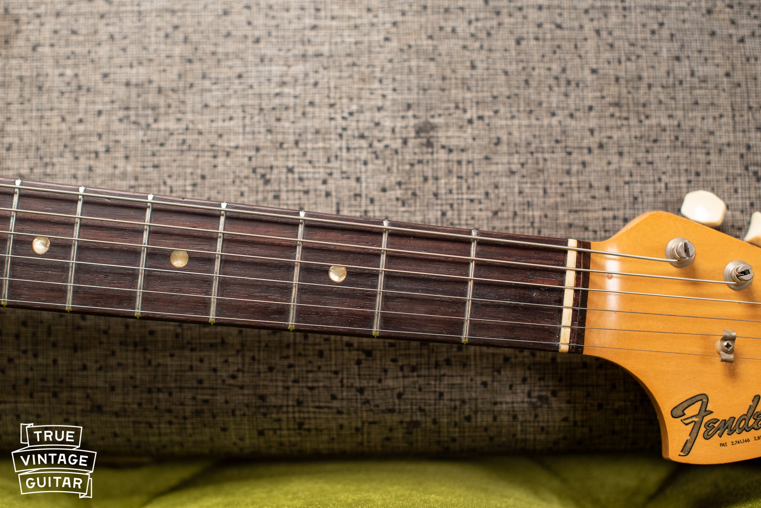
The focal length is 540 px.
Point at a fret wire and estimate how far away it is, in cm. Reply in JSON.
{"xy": [74, 249], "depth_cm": 19.9}
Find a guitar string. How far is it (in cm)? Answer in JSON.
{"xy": [351, 309], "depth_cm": 20.5}
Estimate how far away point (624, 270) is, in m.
0.209
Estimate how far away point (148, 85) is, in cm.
25.3
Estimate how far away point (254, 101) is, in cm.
25.3
